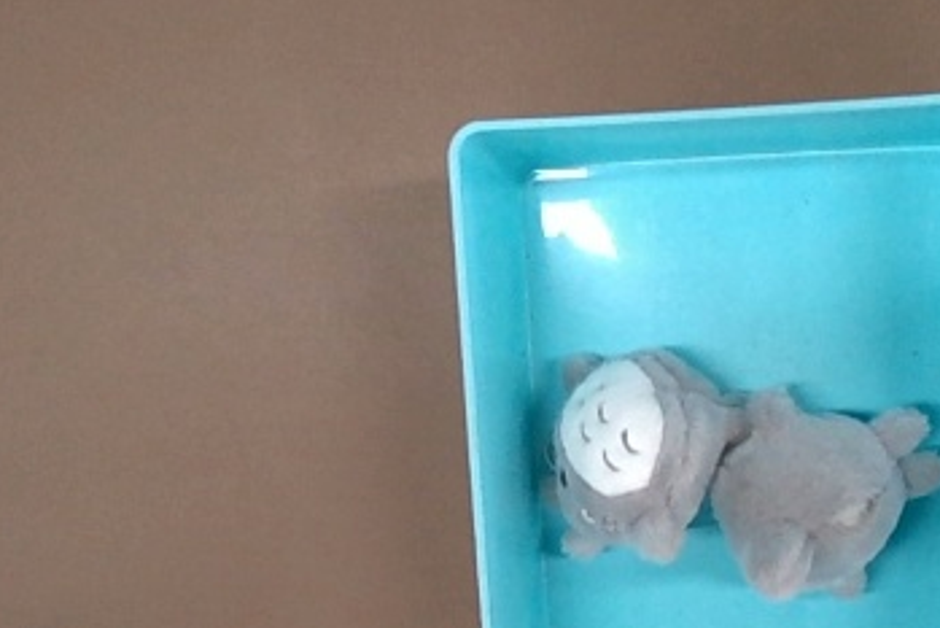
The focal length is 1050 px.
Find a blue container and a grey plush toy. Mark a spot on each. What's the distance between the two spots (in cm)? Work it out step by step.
Blue container: at (847, 252), depth ≈ 51.9 cm
Grey plush toy: at (812, 491), depth ≈ 47.1 cm
Gap across the image ≈ 12.1 cm
Depth gap = 51.9 − 47.1 = 4.8 cm
Straight-line distance = √(gap across the image² + depth gap²) = √(12.1² + 4.8²) = 13.0 cm
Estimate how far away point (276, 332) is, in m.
0.549
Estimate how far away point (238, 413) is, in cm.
55.9
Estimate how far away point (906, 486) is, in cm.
50.6
